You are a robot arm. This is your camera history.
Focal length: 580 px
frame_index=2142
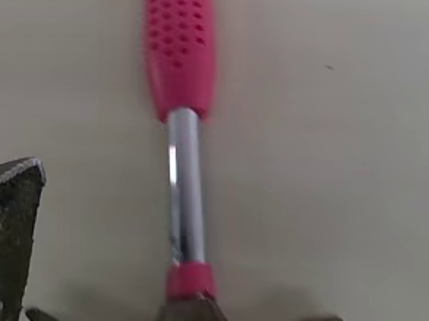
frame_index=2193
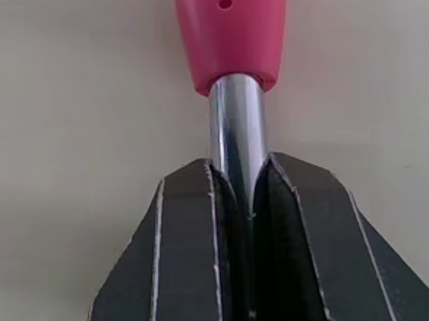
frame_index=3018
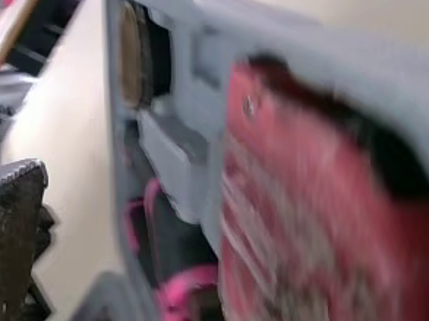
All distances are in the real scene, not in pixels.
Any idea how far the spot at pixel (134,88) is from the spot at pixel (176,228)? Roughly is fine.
41 millimetres.
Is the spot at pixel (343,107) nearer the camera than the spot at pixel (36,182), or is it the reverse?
The spot at pixel (343,107).
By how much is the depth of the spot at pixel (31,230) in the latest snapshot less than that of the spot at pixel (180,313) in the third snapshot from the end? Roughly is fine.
47 millimetres.
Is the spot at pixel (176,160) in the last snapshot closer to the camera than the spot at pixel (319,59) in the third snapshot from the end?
Yes.
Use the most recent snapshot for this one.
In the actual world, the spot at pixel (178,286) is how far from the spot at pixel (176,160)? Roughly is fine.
33 millimetres.
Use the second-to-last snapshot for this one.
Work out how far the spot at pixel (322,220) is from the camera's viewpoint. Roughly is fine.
69 millimetres.
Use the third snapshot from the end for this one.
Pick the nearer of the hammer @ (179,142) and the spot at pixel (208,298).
The spot at pixel (208,298).
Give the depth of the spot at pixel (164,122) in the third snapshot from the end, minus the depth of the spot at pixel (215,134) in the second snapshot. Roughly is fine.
80 millimetres.
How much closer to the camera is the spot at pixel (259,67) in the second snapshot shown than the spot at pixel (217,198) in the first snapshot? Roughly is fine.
63 millimetres.
